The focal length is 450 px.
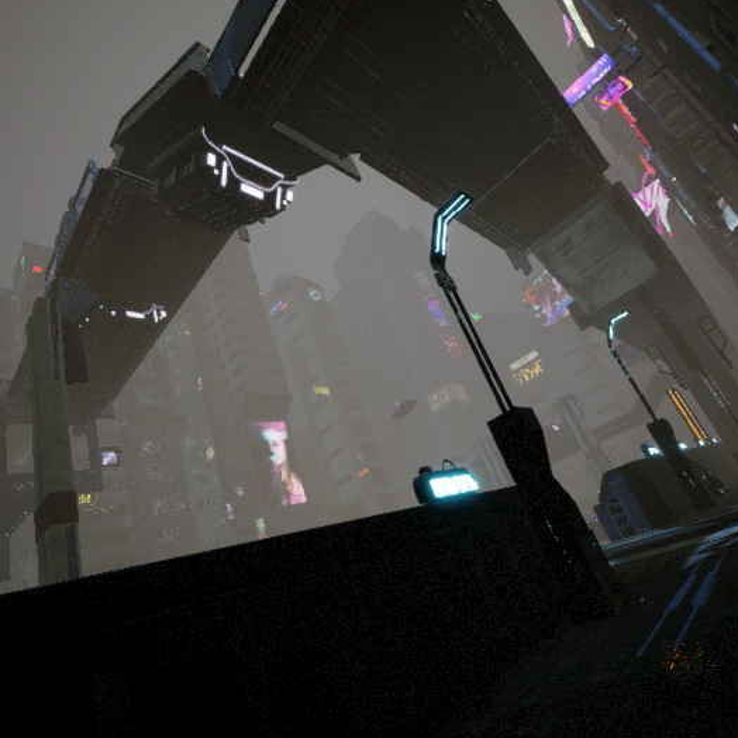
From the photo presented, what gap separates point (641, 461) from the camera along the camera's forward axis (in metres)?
14.1

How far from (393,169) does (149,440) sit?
53736 mm

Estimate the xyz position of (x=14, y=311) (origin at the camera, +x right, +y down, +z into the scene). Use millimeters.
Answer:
(-45315, -7155, 57167)

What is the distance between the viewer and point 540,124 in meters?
17.4

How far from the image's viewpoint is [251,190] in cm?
1511

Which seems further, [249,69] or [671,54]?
[671,54]

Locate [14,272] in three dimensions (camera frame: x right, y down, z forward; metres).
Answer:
(-49.67, -13.36, 62.95)

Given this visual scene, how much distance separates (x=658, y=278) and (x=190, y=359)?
64574mm

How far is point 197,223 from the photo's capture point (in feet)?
56.4

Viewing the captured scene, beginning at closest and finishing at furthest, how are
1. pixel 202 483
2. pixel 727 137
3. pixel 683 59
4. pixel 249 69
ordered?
pixel 249 69
pixel 683 59
pixel 727 137
pixel 202 483

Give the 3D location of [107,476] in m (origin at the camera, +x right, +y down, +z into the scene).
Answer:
(-30.44, 12.64, 51.26)

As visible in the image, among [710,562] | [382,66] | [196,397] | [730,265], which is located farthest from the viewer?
[196,397]

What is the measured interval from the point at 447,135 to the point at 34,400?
59.0 ft

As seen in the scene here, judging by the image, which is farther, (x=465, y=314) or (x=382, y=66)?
(x=382, y=66)

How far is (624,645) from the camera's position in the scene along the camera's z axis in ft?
14.6

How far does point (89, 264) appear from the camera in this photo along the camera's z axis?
19669 millimetres

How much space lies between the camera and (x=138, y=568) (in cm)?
312

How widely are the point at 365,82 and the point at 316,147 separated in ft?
7.71

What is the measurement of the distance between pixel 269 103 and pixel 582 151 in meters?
14.1

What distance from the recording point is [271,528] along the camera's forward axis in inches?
2514

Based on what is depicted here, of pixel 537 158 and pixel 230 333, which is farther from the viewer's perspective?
pixel 230 333

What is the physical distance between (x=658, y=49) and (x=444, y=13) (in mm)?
11543

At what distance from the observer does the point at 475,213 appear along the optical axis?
20468mm
